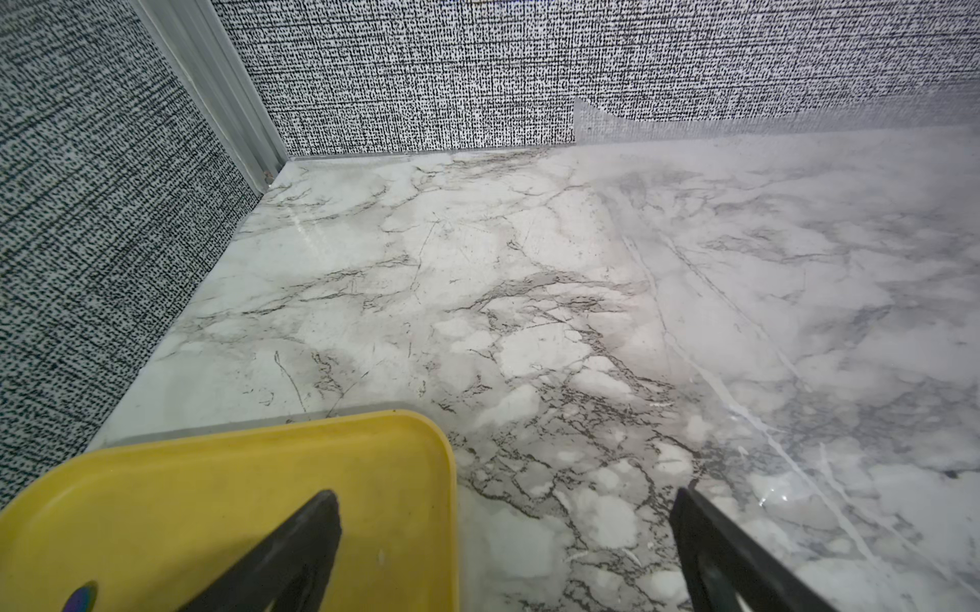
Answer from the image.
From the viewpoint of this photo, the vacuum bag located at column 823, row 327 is 211mm away.
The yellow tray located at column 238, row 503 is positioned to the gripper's left.
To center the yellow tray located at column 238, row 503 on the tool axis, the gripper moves 129mm left and 66mm down.
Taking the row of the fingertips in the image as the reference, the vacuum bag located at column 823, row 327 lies above it.
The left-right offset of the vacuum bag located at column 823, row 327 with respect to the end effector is 199mm right.
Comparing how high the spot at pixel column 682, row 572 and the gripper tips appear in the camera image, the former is lower.
